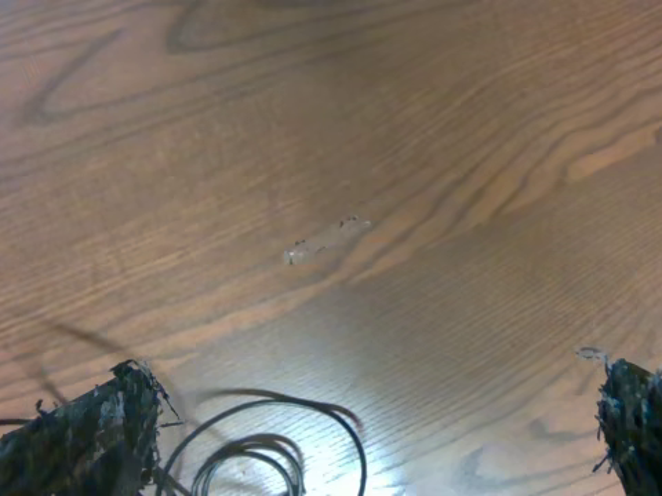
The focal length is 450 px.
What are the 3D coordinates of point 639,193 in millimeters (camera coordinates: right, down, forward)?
(295, -52, 402)

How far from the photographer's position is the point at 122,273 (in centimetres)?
39.5

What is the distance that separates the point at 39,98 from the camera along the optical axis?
402mm

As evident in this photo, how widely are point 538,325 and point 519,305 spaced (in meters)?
0.03

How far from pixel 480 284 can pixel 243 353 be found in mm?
218

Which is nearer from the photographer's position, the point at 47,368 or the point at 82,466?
the point at 82,466

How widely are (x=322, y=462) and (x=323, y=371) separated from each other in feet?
0.26

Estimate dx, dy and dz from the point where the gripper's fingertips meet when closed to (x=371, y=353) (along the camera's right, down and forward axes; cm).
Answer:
(2.9, 5.8, 29.8)

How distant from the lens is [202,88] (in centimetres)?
40.4

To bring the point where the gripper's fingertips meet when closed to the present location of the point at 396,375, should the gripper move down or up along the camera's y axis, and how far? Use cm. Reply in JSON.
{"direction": "down", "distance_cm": 7.8}

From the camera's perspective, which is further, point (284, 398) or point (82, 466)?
point (284, 398)

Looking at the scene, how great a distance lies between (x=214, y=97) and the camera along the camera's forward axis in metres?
0.40

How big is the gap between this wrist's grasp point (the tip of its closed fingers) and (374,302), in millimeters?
303

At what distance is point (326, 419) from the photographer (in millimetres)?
390

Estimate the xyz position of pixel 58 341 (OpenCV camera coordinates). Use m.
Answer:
(-0.226, 0.078, 0.392)

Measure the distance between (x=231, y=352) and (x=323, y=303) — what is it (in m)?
0.09

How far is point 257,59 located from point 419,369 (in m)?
0.31

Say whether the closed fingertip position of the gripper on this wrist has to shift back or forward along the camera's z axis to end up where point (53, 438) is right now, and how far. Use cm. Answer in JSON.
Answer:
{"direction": "back", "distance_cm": 2.2}

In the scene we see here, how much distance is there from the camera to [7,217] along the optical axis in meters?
0.40

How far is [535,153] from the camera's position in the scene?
15.86 inches

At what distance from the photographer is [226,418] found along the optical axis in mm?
389

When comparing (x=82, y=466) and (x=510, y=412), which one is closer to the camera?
(x=82, y=466)

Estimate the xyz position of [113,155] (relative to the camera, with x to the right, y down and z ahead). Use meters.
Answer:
(-0.186, -0.080, 0.400)

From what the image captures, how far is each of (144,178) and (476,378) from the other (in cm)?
34.1

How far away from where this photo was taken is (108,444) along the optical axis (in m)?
0.09
